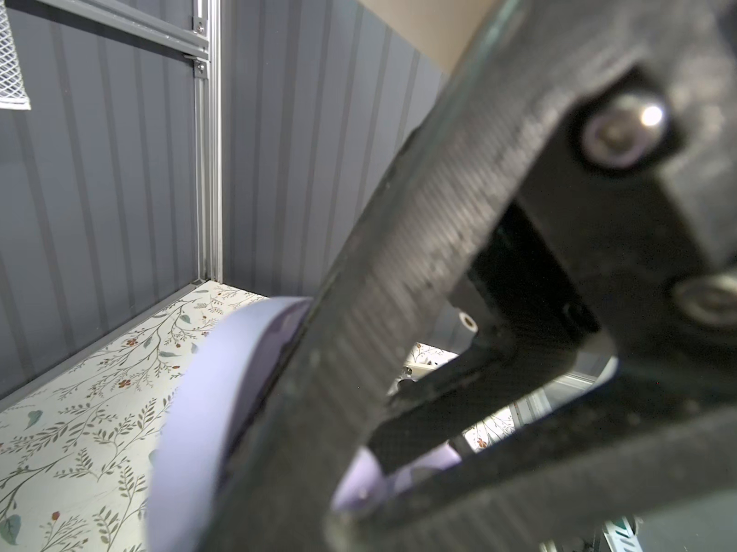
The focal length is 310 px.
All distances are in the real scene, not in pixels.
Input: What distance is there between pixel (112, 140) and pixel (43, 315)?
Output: About 10.3 inches
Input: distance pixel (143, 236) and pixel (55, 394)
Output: About 10.7 inches
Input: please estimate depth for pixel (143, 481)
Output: About 14.5 inches
